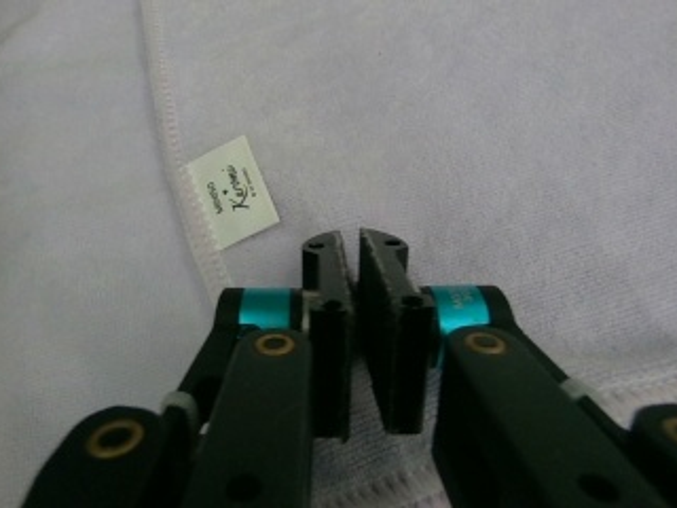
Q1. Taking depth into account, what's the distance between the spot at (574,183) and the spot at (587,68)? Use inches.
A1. Roughly 1.7 in in a straight line.

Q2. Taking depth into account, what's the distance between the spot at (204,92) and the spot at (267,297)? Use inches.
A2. Roughly 4.8 in in a straight line.

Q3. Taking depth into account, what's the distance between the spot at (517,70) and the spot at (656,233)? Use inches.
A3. Roughly 2.8 in in a straight line.

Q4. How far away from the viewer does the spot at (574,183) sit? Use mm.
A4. The depth is 151 mm.

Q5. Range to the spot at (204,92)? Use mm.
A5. The camera is 178 mm from the spot at (204,92).

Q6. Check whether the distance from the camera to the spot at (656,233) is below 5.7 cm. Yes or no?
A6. no

